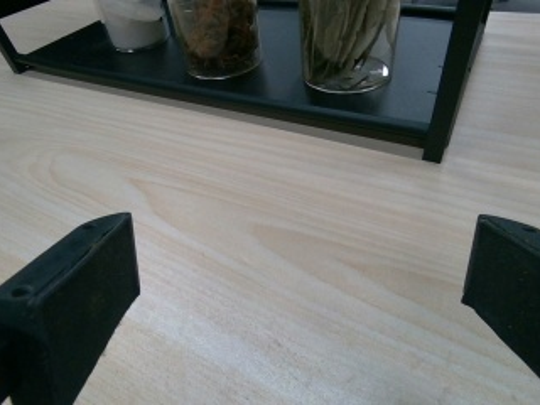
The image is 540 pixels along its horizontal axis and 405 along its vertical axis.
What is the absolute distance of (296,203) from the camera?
0.191 metres

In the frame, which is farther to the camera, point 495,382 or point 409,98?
point 409,98

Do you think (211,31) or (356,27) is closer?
(356,27)

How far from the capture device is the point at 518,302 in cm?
7.8

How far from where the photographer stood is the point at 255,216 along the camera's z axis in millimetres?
187

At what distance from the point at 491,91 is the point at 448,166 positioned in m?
0.093

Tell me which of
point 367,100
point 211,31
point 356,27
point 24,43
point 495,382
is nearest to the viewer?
point 495,382

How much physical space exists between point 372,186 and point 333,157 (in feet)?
0.104

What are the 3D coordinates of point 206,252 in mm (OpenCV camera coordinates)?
(-30, 24, 173)

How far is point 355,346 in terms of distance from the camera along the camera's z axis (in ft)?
0.442

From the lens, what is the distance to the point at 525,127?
0.220 meters

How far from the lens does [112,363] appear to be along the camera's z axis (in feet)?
0.455

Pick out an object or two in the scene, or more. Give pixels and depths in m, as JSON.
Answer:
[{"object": "corner posts", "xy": [453, 76], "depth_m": 0.172}]

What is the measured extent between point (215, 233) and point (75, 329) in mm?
115

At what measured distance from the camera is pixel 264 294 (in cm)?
15.4

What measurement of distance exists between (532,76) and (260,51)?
7.86 inches

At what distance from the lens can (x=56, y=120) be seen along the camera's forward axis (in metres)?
0.280

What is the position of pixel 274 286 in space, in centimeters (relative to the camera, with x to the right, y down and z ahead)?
(0.2, 3.6, 15.6)
